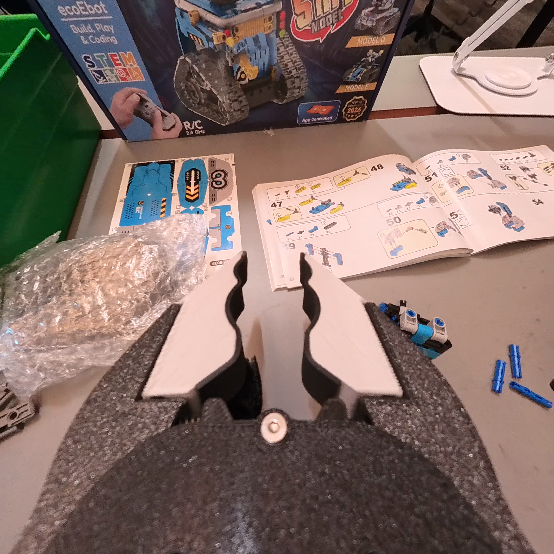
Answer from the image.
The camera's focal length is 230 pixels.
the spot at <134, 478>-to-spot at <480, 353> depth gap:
0.13 m.
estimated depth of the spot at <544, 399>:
0.16 m.
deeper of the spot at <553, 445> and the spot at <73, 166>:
The spot at <73, 166>.
